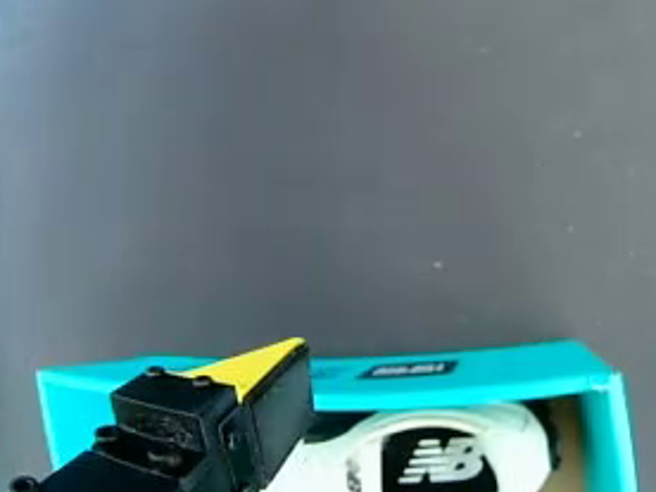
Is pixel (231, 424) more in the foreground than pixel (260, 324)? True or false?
True.

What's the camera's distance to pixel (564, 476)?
0.317 m.

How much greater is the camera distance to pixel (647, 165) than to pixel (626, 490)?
0.126 m.

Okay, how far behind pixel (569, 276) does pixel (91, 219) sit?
0.161 m.

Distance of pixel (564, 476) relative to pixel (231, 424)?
0.325 m.

